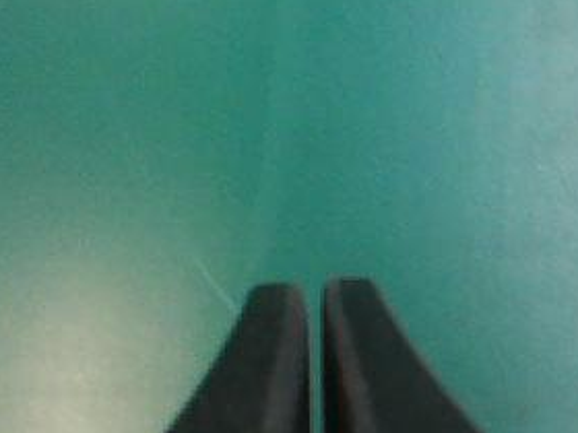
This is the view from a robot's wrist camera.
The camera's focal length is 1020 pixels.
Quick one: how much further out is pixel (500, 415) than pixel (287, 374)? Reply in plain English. Along the depth axis, pixel (500, 415) lies beyond pixel (287, 374) by 0.23m.
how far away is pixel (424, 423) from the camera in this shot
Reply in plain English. The scene depth at pixel (424, 423) is 0.09m.
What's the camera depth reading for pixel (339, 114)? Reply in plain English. The photo places pixel (339, 114) at a depth of 0.34m.
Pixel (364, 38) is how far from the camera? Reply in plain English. The range from the camera to pixel (364, 38) is 0.34m.
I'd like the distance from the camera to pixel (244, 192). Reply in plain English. The depth of pixel (244, 192) is 0.34m.
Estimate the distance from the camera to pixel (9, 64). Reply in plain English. Seen from the camera, pixel (9, 64) lies at a depth of 0.36m.
